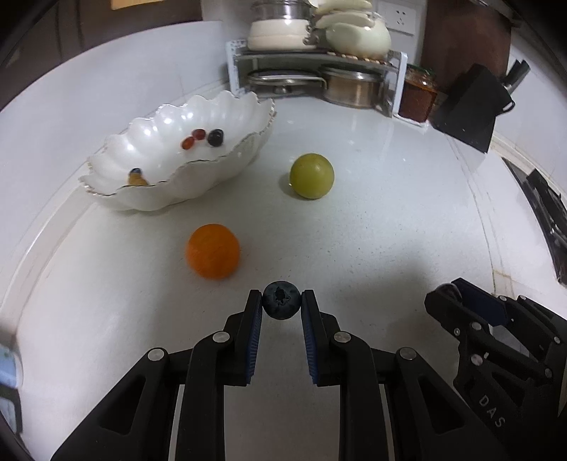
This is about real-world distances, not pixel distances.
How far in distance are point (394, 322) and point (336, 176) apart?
183mm

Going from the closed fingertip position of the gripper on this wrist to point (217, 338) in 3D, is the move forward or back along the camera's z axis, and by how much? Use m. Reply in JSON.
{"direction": "back", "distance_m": 0.057}

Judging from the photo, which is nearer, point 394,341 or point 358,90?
point 394,341

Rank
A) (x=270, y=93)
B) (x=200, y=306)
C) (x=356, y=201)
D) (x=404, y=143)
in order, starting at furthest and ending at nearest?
(x=270, y=93), (x=404, y=143), (x=356, y=201), (x=200, y=306)

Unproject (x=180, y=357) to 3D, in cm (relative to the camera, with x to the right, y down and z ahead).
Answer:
(-3.7, 4.3, 6.7)

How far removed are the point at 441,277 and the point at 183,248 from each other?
0.256 metres

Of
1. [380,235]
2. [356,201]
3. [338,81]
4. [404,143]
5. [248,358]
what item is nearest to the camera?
[248,358]

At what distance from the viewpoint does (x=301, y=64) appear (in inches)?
19.63

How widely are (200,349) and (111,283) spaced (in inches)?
7.31

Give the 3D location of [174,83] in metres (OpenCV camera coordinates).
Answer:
(-0.228, -0.337, 0.332)

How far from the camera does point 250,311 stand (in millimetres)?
93

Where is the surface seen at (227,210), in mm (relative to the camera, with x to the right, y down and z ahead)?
(-58, -33, 228)

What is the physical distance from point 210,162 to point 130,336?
17.0cm

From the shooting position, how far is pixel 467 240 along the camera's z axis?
7.62 inches

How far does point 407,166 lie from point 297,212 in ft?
0.662

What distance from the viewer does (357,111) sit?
41.4cm

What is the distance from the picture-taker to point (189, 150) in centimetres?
30.2

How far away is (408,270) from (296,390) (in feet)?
0.465

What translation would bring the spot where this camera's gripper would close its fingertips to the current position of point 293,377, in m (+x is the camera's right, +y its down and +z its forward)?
(0.009, 0.060, 0.000)

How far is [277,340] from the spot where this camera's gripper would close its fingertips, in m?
0.041

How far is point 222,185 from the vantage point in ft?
0.831

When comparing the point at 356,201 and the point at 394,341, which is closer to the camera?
the point at 394,341

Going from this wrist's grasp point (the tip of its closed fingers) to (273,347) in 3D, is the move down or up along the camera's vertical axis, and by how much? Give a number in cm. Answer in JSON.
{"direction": "down", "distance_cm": 4.2}

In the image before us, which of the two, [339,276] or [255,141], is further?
[255,141]

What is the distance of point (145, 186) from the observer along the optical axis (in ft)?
0.521

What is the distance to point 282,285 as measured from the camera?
122mm

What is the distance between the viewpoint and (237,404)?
11.9 centimetres
